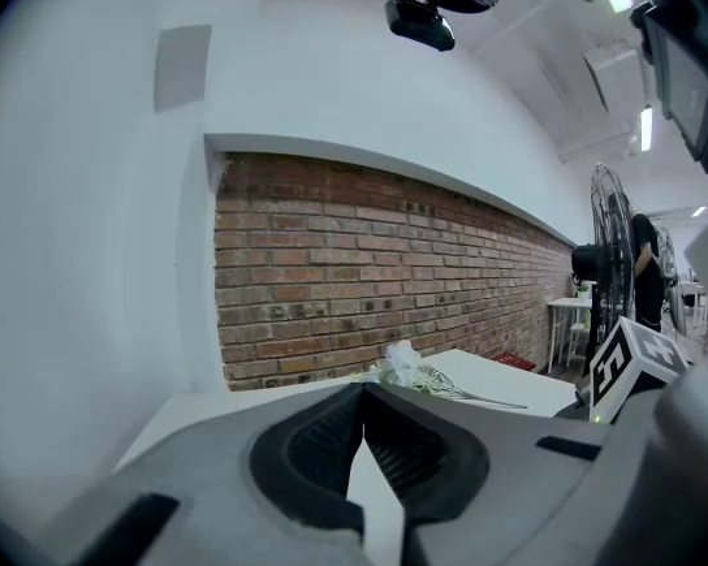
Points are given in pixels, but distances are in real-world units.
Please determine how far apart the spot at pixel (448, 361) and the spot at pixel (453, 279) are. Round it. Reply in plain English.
The actual distance between the spot at pixel (448, 361) and the spot at pixel (453, 279) is close to 19 inches.
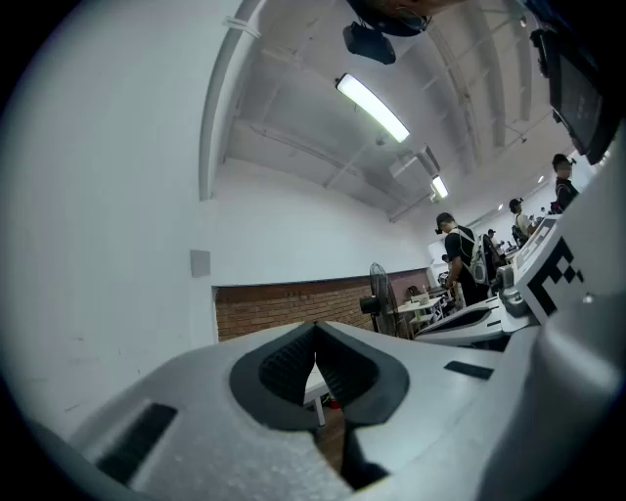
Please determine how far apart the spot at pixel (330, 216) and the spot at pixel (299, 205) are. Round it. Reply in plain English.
The actual distance between the spot at pixel (330, 216) and the spot at pixel (299, 205) is close to 22 inches.
